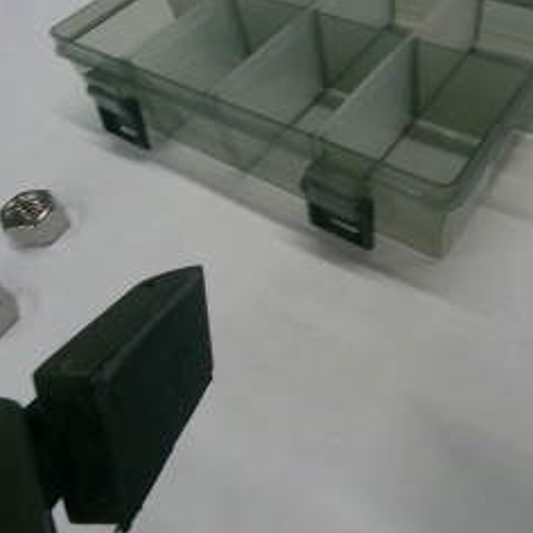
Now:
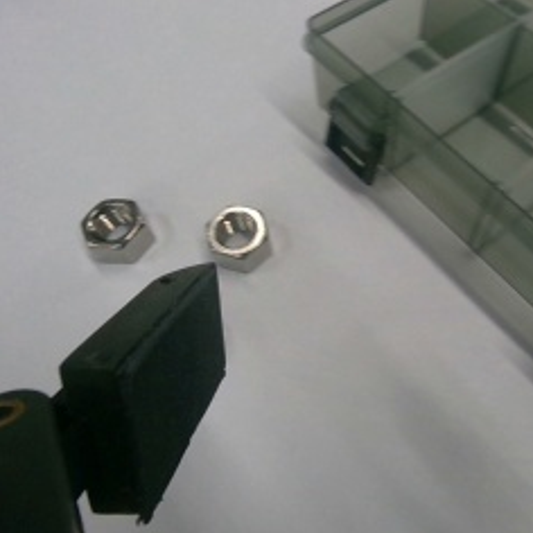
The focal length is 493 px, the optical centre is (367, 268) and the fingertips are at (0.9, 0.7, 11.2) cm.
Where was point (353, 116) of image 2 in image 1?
[104, 91]
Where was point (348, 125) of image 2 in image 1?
[105, 101]
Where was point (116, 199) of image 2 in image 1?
out of view
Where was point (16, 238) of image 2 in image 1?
out of view
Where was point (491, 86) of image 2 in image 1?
[237, 43]
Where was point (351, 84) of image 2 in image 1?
[96, 67]
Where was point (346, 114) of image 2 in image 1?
[100, 92]
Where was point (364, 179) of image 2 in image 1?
[143, 146]
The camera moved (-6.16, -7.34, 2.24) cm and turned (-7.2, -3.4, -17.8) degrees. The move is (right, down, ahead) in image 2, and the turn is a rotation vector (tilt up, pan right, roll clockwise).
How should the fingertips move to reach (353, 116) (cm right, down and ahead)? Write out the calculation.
Match in image 1: (104, 91)
Lens distortion: small
Corrected for the turn = (104, 91) rotated by (7.2, 3.4, 17.8) degrees = (203, -48)
Shift in y = -48 - 116 = -164 px
Pixels from centre = -48 - 268 = -316 px
Depth = (focal length * move down - pixels from centre * move ahead) / shift = (493 * (-7.34) - (-316) * 2.24) / (-164) = (-3618.62 - (-707.84)) / (-164) = -2910.78 / (-164) = 17.7 cm
Right of the camera = (x - centre x) * depth / focal length = (353 - 367) * 17.7 / 493 = -0.5 cm
Down from the camera = (y - centre y) * depth / focal length = (116 - 268) * 17.7 / 493 = -5.5 cm
From the fingertips = (right, down, depth) - fingertips = (-0.5, -5.5, 17.7) - (0.9, 0.7, 11.2) = (-1.4, -6.2, 6.5) cm
Between the fingers? no
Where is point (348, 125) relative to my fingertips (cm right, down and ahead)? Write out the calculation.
Match in image 1: (105, 101)
Lens distortion: small
Corrected for the turn = (105, 101) rotated by (7.2, 3.4, 17.8) degrees = (201, -37)
Shift in y = -37 - 125 = -162 px
Pixels from centre = -37 - 268 = -305 px
Depth = (focal length * move down - pixels from centre * move ahead) / shift = (493 * (-7.34) - (-305) * 2.24) / (-162) = (-3618.62 - (-683.2)) / (-162) = -2935.42 / (-162) = 18.1 cm
Right of the camera = (x - centre x) * depth / focal length = (348 - 367) * 18.1 / 493 = -0.7 cm
Down from the camera = (y - centre y) * depth / focal length = (125 - 268) * 18.1 / 493 = -5.3 cm
From the fingertips = (right, down, depth) - fingertips = (-0.7, -5.3, 18.1) - (0.9, 0.7, 11.2) = (-1.6, -6.0, 6.9) cm
Between the fingers? no
